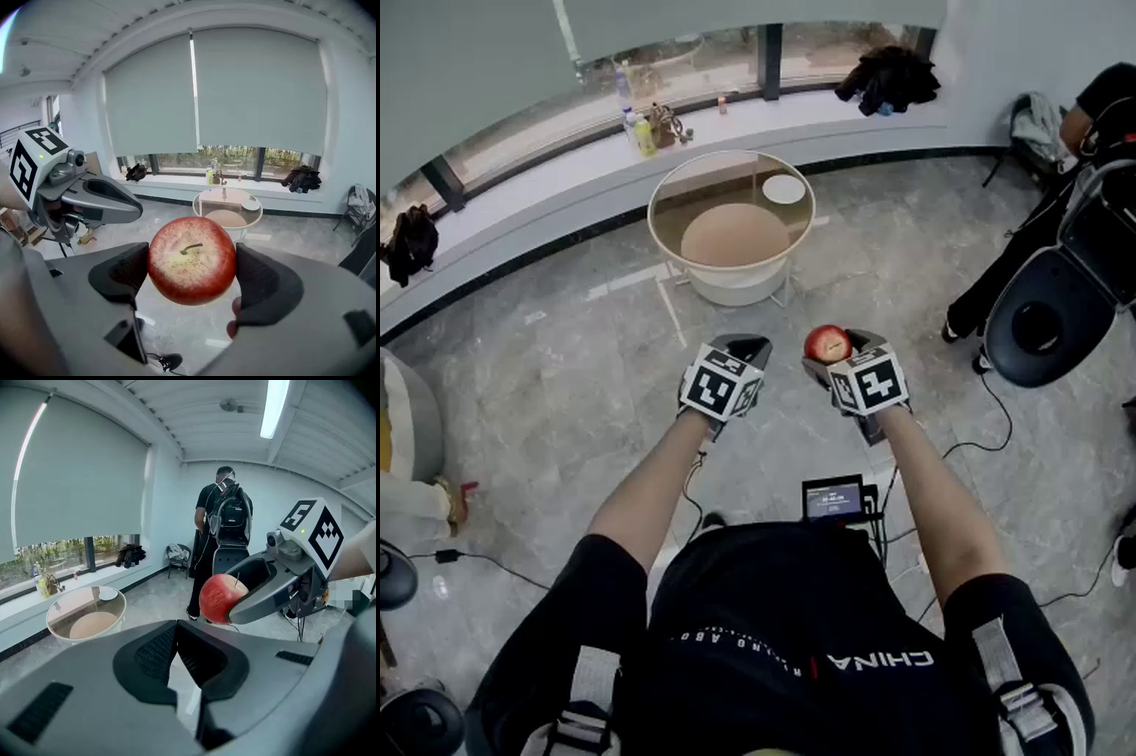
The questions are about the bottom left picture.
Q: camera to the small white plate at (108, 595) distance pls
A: roughly 0.82 m
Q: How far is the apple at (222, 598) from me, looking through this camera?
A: roughly 0.14 m
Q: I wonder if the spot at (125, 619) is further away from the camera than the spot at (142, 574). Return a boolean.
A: false
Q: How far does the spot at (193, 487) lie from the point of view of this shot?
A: roughly 2.52 m
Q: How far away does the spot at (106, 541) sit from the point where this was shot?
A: roughly 1.58 m
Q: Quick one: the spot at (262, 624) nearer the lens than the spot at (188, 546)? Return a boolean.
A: true
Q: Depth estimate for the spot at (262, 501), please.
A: roughly 2.20 m
